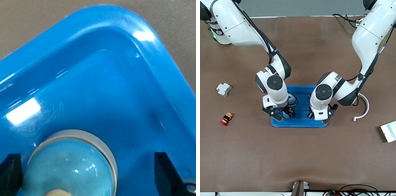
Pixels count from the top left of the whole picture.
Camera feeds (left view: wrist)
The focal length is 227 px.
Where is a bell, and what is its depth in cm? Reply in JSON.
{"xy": [72, 173], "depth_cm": 13.2}
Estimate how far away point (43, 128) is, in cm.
16.8
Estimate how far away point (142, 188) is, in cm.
16.3
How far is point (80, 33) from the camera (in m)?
0.132
